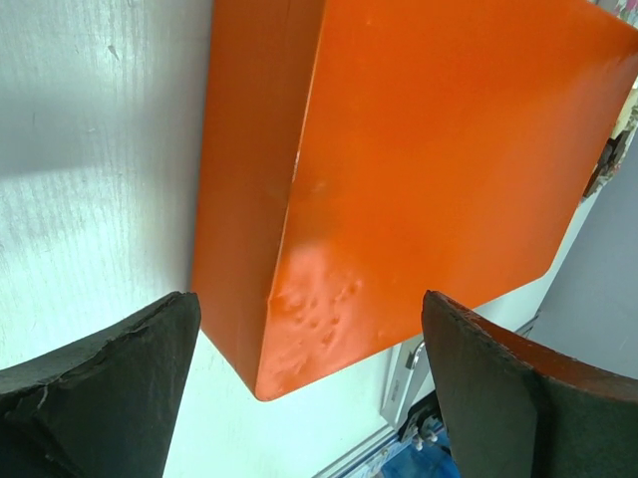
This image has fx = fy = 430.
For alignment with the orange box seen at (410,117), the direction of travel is right.
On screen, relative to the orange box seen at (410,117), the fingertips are lower.
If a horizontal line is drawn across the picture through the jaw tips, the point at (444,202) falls above it.
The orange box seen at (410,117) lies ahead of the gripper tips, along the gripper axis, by 6.7 cm.
